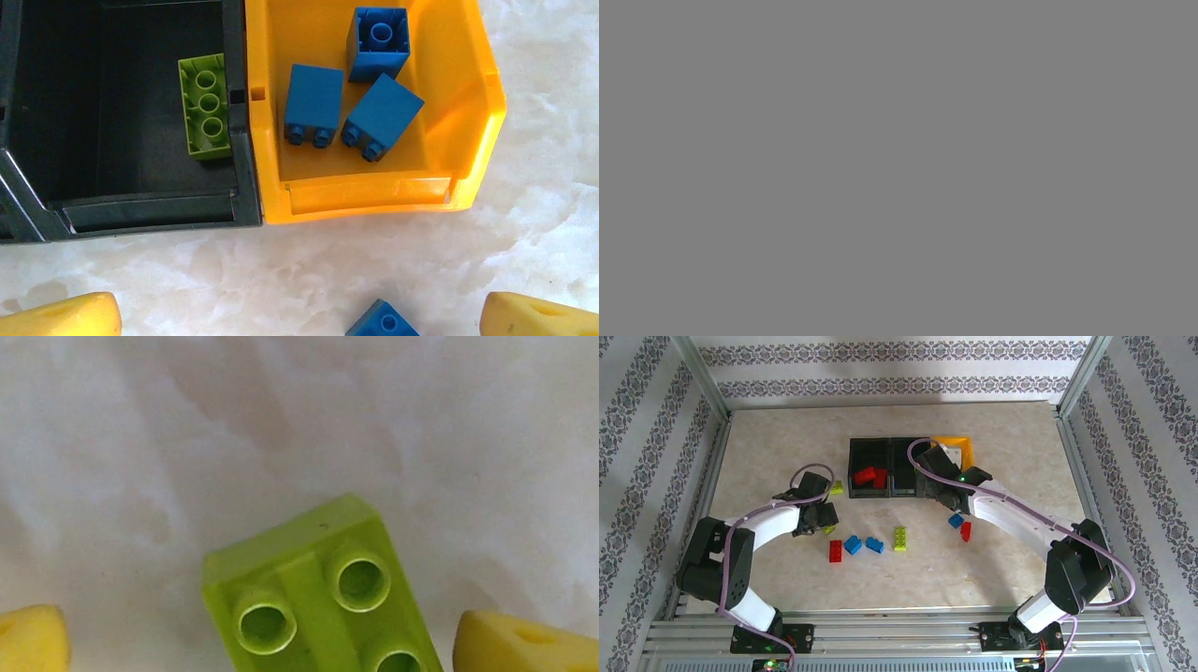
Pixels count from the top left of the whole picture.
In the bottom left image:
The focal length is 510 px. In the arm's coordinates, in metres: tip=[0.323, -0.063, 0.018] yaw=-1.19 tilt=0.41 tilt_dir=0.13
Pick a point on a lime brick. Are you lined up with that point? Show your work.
Lime brick: at (339, 652)
Where the gripper would land: (261, 634)
Error right in the picture ~ 0.011 m
Error up in the picture ~ 0.003 m
Picture right, in the arm's axes = (cos(yaw), sin(yaw)) = (cos(-1.19), sin(-1.19)) = (0.372, -0.928)
Picture up, in the arm's axes = (-sin(yaw), cos(yaw)) = (0.928, 0.372)
Move = error right * picture right + error up * picture up = 0.011 * (0.372, -0.928) + 0.003 * (0.928, 0.372) = (0.007, -0.009) m
New position = tip + move = (0.323, -0.063) + (0.007, -0.009) = (0.330, -0.072) m
Length of the move = sqrt(0.007**2 + (-0.009)**2) = 0.011 m
Lined up (within 0.02 m)? 0.011 < 0.02, so yes
